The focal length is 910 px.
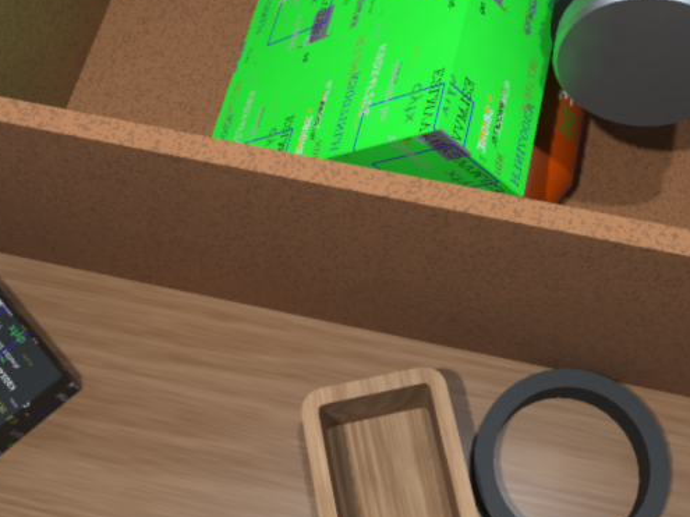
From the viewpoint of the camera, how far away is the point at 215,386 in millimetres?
490

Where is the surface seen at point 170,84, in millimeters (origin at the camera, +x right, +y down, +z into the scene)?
(-105, -105, 561)

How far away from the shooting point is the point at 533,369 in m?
0.481

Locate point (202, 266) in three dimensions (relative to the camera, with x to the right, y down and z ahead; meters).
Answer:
(-0.071, 0.004, 0.464)

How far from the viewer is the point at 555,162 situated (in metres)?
0.468

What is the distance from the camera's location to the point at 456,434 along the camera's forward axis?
41.8 centimetres

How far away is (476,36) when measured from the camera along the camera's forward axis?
0.383 m

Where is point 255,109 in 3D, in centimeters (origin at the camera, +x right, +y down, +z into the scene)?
(-4.5, -7.6, 47.2)

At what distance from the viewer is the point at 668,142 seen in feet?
1.718

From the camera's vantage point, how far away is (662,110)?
38.9 centimetres

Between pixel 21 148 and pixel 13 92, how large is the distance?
0.135 metres

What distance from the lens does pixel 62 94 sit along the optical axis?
21.69 inches

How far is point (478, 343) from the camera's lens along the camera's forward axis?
47.1 centimetres
